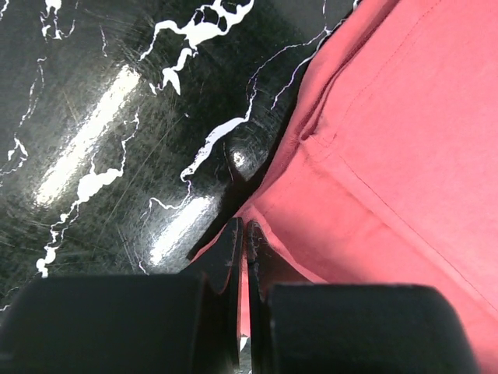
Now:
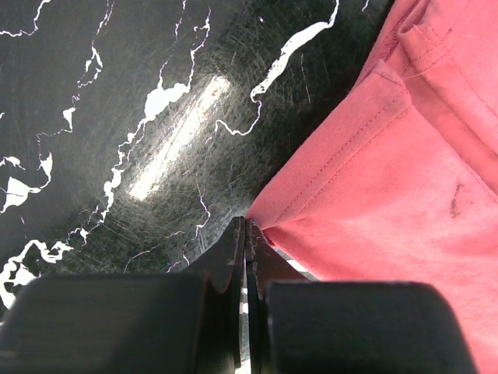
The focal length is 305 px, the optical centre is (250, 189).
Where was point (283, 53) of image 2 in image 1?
[208, 141]
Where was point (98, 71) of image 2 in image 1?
[23, 160]
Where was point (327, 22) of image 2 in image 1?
[243, 117]
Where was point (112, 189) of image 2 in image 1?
[46, 265]
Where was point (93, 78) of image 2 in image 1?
[18, 166]
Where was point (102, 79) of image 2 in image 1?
[28, 167]
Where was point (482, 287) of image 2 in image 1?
hidden
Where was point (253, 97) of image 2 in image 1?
[183, 178]
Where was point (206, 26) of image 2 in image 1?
[135, 120]
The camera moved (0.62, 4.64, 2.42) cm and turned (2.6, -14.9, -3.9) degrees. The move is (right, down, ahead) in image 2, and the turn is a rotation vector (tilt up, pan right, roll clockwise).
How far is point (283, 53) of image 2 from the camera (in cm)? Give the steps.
Same point in image 1: (208, 141)
Lens distortion: small
Corrected for the turn = (208, 141) rotated by (-2.6, 14.9, 3.9) degrees = (291, 155)
Shift in y = 155 - 53 = 102 px
Pixels from centre = 155 - 189 = -34 px
Depth = (focal length · move down - pixels from centre · move ahead) / shift = (305 · 4.64 - (-34) · 2.42) / 102 = (1415.2 - (-82.28)) / 102 = 1497.48 / 102 = 14.7 cm
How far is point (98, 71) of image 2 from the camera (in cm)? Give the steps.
Same point in image 1: (23, 160)
Lens distortion: small
Corrected for the turn = (23, 160) rotated by (-2.6, 14.9, 3.9) degrees = (130, 166)
Shift in y = 166 - 71 = 95 px
Pixels from centre = 166 - 189 = -23 px
Depth = (focal length · move down - pixels from centre · move ahead) / shift = (305 · 4.64 - (-23) · 2.42) / 95 = (1415.2 - (-55.66)) / 95 = 1470.86 / 95 = 15.5 cm
